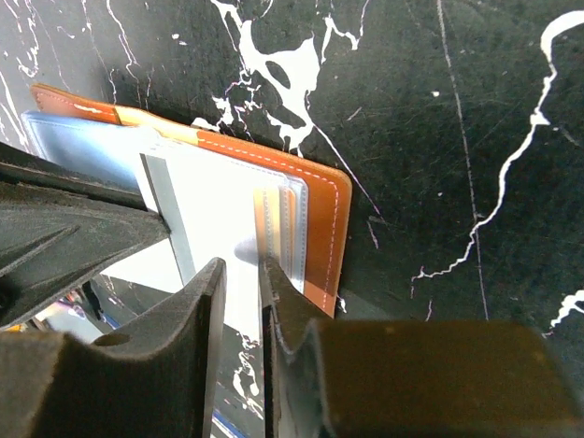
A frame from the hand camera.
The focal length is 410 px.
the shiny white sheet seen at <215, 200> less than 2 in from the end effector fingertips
Yes.

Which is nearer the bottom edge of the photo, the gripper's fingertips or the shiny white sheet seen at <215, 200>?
The gripper's fingertips.

